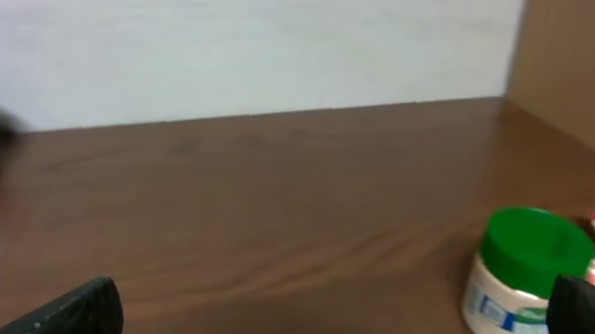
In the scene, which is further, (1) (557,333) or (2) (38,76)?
(2) (38,76)

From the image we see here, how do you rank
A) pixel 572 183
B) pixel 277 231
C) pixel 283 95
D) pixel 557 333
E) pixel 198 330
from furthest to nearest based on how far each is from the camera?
pixel 283 95 > pixel 572 183 > pixel 277 231 > pixel 198 330 > pixel 557 333

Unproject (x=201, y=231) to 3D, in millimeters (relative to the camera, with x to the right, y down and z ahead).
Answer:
(-88, 60, 399)

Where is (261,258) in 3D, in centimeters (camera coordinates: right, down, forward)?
(-3.0, 7.9, 36.8)

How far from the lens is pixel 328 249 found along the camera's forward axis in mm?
378

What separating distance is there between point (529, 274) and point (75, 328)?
25.0 centimetres

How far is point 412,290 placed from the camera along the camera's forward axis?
0.335 m

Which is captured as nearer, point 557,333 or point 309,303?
point 557,333

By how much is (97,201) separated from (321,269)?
0.791ft

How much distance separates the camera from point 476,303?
0.286 meters

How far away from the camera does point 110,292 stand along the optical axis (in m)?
0.093

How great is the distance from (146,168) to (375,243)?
275 mm

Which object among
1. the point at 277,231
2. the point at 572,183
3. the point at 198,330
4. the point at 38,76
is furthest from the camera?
the point at 38,76

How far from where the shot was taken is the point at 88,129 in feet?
1.915

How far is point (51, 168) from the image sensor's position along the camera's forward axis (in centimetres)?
49.4

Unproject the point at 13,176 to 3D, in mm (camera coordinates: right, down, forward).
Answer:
(-304, 10, 476)

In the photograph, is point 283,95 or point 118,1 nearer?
point 118,1

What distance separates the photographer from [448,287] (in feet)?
1.109

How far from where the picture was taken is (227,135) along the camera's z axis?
1.895 ft

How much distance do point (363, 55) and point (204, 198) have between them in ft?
1.105

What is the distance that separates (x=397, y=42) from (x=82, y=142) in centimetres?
45.9

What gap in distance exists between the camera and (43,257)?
36.7cm

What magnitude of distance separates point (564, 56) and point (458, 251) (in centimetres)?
41.5
